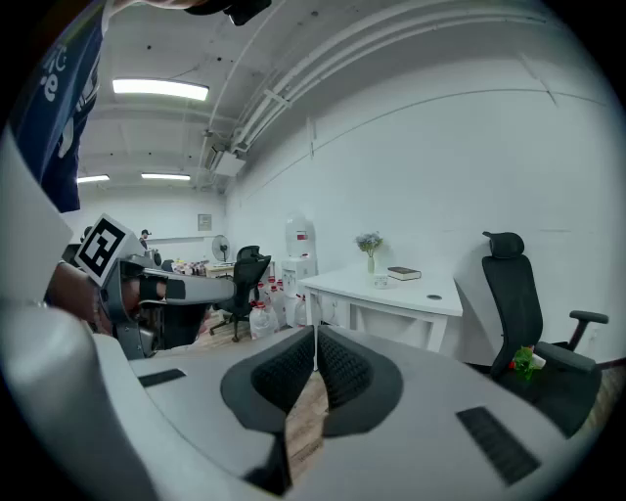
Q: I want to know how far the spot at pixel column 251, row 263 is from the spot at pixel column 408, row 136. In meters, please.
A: ~1.897 meters
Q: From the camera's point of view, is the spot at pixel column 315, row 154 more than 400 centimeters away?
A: nope
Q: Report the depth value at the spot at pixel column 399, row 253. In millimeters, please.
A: 1115 millimeters, roughly.
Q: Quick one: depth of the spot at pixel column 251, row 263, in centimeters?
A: Estimated at 147.6 centimeters.
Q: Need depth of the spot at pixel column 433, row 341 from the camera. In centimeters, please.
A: Roughly 46.2 centimeters from the viewpoint.
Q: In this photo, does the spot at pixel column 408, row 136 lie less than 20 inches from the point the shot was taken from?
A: nope
